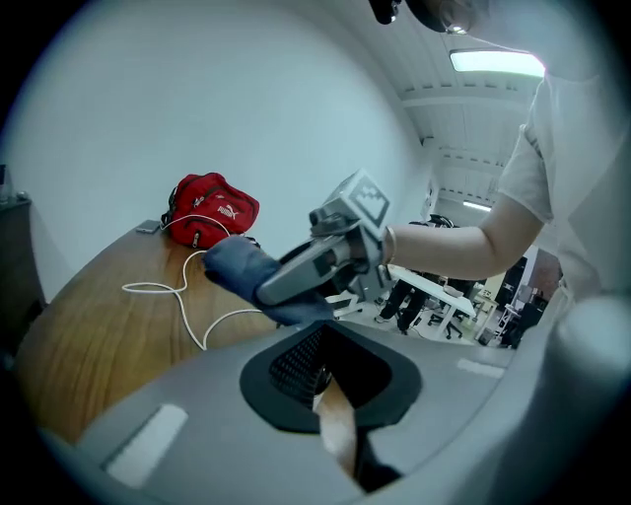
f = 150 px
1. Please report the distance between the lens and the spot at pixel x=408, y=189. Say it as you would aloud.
One hundred ninety-five centimetres.
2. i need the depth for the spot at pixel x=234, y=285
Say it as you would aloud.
Twelve centimetres.
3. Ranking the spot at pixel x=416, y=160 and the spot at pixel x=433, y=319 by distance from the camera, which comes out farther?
The spot at pixel x=433, y=319.
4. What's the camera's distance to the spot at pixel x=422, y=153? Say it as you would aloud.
One hundred ninety-two centimetres.
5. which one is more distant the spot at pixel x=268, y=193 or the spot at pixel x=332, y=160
The spot at pixel x=332, y=160.
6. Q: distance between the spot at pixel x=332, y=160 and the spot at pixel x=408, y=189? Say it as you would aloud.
One hundred fifty-seven centimetres.
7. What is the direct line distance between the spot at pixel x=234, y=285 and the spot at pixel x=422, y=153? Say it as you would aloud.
Three hundred four centimetres.
